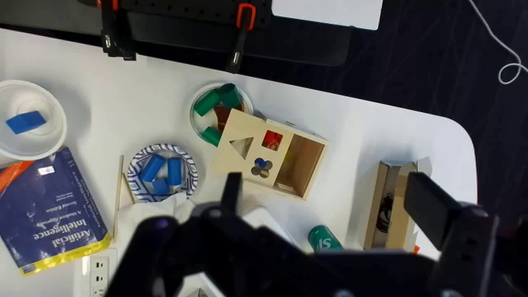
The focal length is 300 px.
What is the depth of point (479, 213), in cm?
11.5
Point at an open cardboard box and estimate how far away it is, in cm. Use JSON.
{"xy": [373, 206], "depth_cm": 83.0}
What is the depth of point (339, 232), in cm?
83.9
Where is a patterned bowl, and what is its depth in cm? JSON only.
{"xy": [192, 165], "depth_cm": 68.4}
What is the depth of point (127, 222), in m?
0.676
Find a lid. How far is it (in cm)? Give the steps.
Location: (256, 152)
Edge pixels: (221, 138), (283, 161)
Size in pixels = √((283 - 221)² + (161 - 138)²) = 66 px
Real size ≈ 14.2 cm
Depth = focal length × real size / size in pixels = 300 × 14.2 / 66 = 64.5 cm
